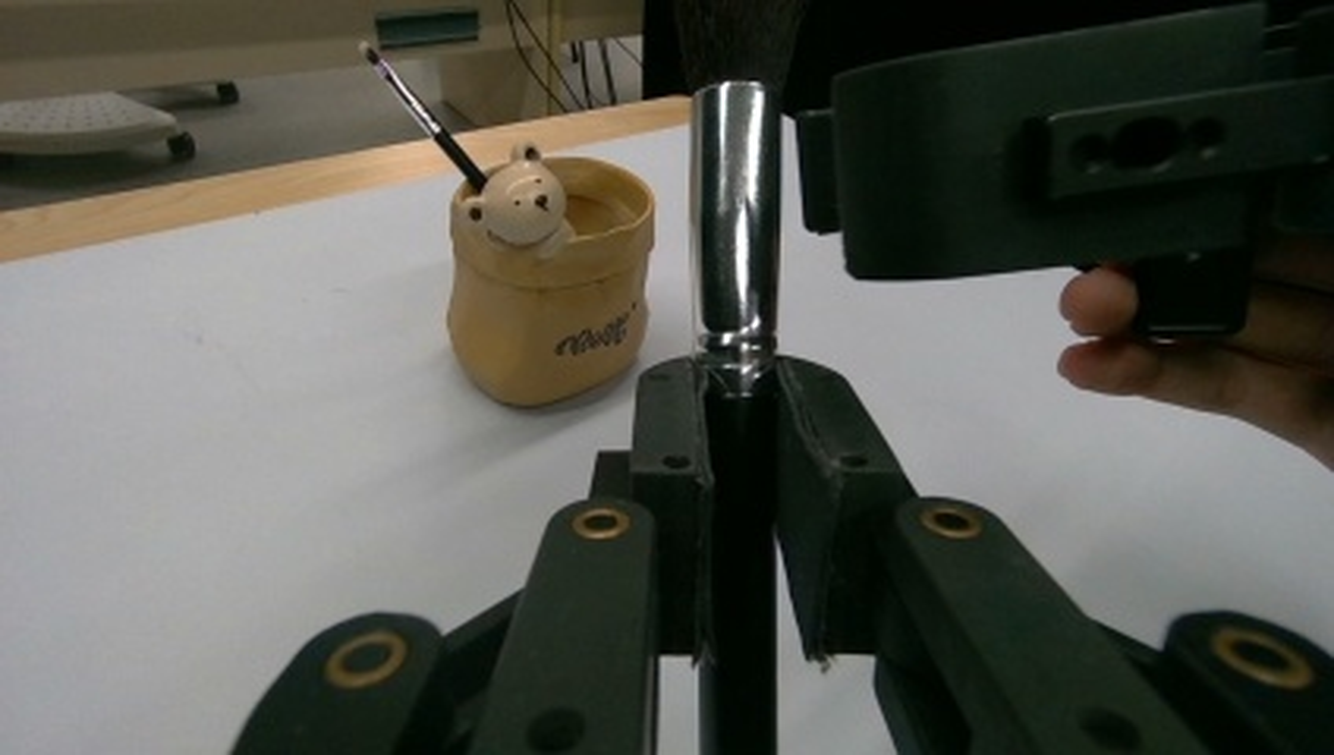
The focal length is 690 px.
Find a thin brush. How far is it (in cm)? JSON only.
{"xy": [410, 99], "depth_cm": 24.5}
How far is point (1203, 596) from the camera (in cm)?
24.8
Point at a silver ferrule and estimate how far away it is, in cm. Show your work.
Position in the image: (737, 114)
Edges: (736, 83), (736, 394)
Apparent span = 394 - 83 = 311 px
Physical span ≈ 4.0 cm
Depth = focal length × physical span / apparent span = 690 × 4.0 / 311 = 8.9 cm
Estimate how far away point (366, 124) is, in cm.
182.5
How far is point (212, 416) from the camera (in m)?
0.262
